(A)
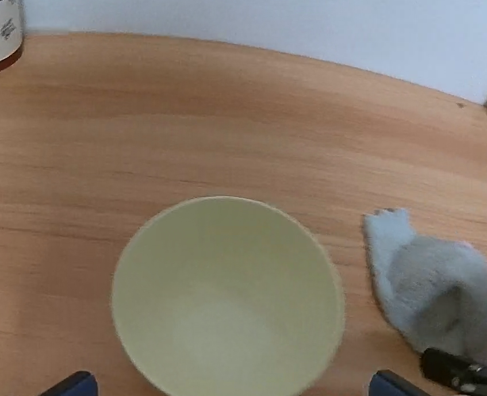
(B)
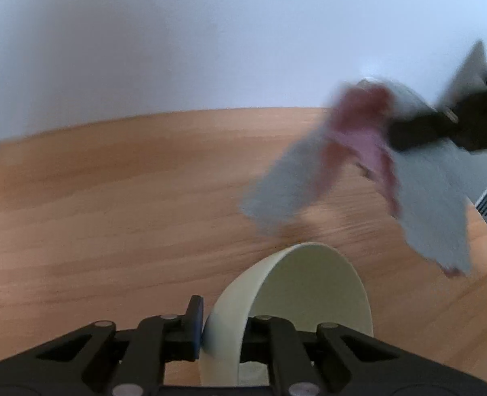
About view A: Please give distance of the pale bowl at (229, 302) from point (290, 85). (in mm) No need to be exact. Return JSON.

{"result_mm": 261}

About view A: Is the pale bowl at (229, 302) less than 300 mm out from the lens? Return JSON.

{"result": true}

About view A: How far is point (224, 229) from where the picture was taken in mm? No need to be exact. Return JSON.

{"result_mm": 233}

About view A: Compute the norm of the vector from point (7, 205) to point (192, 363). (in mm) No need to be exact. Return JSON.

{"result_mm": 192}

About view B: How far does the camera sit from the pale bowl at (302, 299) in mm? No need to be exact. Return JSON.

{"result_mm": 158}

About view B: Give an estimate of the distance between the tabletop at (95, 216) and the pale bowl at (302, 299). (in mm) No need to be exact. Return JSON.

{"result_mm": 214}

